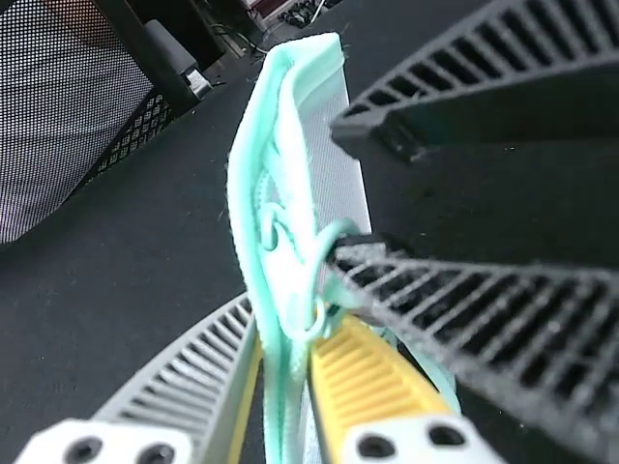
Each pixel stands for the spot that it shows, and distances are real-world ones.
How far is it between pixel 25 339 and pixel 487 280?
15.79 inches

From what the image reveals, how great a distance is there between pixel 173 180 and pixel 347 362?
314 mm

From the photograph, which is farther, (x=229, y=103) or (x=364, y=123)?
(x=229, y=103)

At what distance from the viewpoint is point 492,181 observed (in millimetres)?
287

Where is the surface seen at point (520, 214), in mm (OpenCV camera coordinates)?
(137, -8, 273)

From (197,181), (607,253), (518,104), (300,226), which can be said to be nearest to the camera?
(518,104)

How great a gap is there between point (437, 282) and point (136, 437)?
2.07 inches

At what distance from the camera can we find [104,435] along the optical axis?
7.0 cm

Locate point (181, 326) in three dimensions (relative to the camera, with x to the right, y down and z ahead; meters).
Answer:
(-0.085, 0.072, 0.318)

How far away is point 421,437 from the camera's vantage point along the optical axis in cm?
7.0

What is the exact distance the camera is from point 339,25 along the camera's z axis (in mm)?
383

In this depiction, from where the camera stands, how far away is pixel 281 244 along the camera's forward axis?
9.5 centimetres

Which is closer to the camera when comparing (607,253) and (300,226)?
(300,226)

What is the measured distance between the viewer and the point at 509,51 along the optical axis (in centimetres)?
6.6

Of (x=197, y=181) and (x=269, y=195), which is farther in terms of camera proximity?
(x=197, y=181)

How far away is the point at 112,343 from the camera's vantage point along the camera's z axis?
13.06 inches

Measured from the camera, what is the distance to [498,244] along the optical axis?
0.887ft

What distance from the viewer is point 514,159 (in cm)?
28.8

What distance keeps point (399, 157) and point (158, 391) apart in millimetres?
65

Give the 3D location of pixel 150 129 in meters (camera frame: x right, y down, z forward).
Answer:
(-0.141, -0.092, 0.417)

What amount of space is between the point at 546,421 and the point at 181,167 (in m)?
0.363

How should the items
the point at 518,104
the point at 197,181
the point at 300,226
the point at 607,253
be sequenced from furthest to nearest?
1. the point at 197,181
2. the point at 607,253
3. the point at 300,226
4. the point at 518,104
